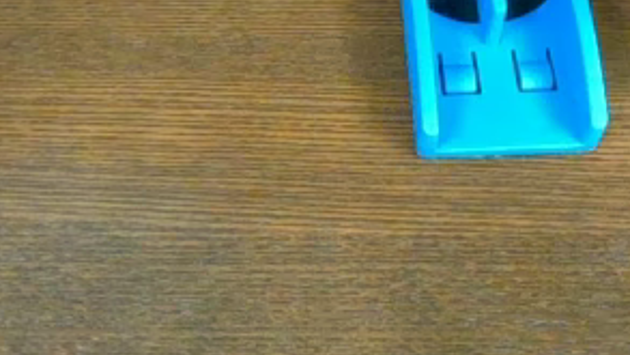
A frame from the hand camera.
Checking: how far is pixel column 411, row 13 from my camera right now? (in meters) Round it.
0.20

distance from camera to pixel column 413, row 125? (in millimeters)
211

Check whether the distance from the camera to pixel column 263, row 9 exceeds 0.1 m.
yes

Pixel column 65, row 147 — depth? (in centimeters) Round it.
21

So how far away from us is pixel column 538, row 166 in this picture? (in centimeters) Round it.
20

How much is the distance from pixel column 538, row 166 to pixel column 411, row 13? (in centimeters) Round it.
6

